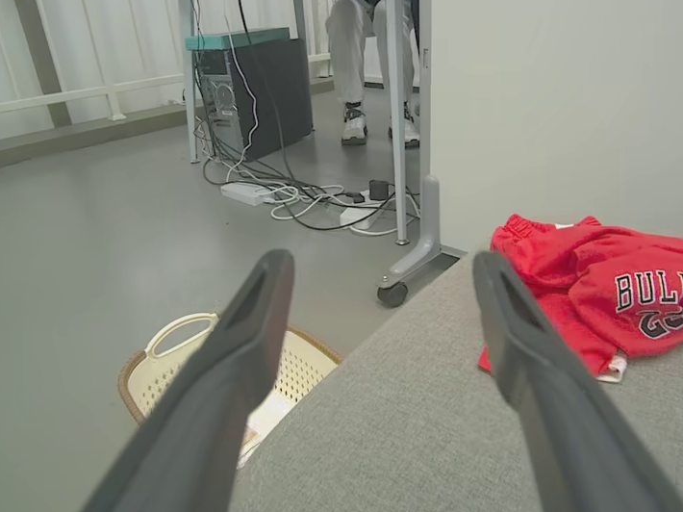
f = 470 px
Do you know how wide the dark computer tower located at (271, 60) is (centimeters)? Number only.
47.3

